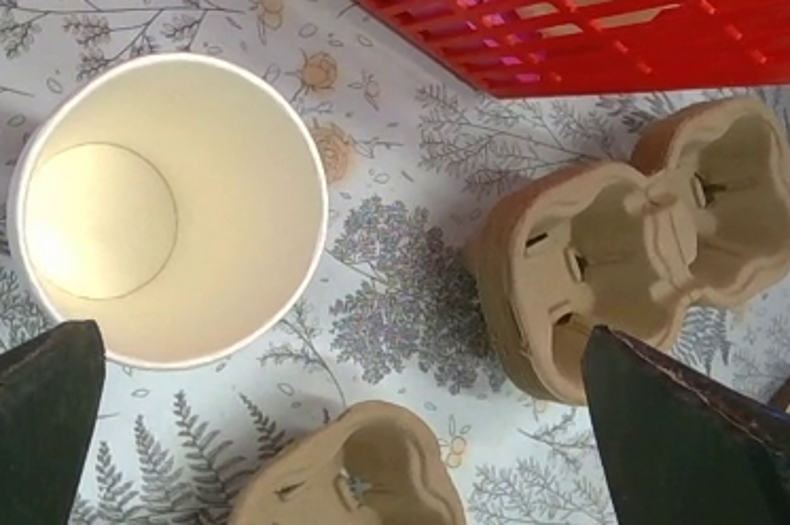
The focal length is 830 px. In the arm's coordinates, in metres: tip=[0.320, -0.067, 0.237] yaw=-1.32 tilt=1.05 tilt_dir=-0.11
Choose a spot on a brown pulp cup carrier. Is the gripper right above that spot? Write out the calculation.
Brown pulp cup carrier: at (615, 246)
Spot straight below the gripper: (136, 327)
Error right in the image ≈ 0.254 m
Error up in the image ≈ 0.036 m
Image right, in the arm's axes = (cos(yaw), sin(yaw)) = (cos(-1.32), sin(-1.32)) = (0.248, -0.969)
Image up, in the arm's axes = (-sin(yaw), cos(yaw)) = (0.969, 0.248)
Move = error right × image right + error up × image up = 0.254 × (0.248, -0.969) + 0.036 × (0.969, 0.248) = (0.098, -0.237) m
New position = tip + move = (0.320, -0.067) + (0.098, -0.237) = (0.418, -0.304) m
Length of the move = √(0.098² + (-0.237)²) = 0.256 m
Lined up (within 0.02 m)? 0.256 ≥ 0.02, so no
